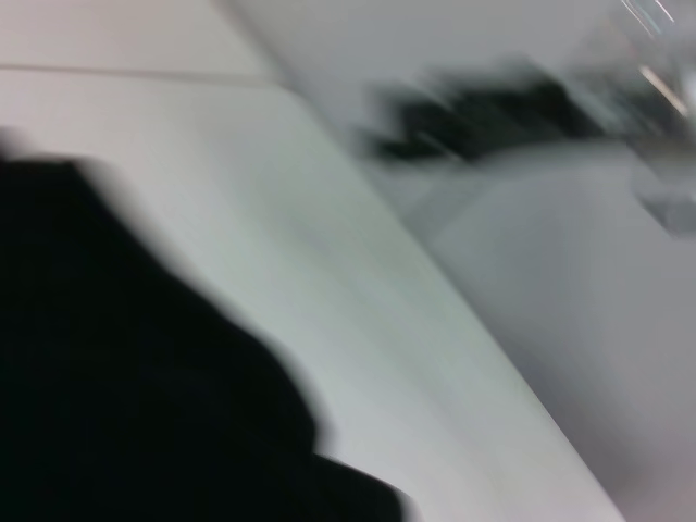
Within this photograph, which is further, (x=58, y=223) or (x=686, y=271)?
(x=686, y=271)

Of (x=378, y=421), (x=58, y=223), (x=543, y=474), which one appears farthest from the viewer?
(x=543, y=474)

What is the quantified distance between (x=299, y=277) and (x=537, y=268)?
0.300m

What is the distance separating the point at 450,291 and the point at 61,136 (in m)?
0.430

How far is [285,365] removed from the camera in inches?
16.33

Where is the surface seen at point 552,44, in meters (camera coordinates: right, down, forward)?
(0.196, -0.205, 0.618)

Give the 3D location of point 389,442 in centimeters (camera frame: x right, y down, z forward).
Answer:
(3.4, 12.1, 45.2)

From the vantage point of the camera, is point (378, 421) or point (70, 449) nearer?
point (70, 449)

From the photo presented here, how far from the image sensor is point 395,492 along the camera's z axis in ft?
1.368

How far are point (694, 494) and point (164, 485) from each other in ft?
1.943

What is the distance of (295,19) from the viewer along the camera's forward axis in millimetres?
690

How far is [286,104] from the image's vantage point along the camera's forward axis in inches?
28.12

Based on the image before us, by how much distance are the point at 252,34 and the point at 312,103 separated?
0.097 m

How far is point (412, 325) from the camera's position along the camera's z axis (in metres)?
0.590

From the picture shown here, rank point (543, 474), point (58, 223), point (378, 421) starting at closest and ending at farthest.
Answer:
1. point (58, 223)
2. point (378, 421)
3. point (543, 474)

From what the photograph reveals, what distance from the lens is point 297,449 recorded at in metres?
0.369

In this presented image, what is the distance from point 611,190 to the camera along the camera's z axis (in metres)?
0.639

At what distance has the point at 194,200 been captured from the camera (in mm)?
466

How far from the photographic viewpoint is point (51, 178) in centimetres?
37.2

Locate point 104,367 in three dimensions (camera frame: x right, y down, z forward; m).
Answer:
(-0.110, 0.048, 0.311)

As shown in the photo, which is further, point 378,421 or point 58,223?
point 378,421

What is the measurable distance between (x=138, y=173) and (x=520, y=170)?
0.386 m

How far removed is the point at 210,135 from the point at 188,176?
7.8 centimetres
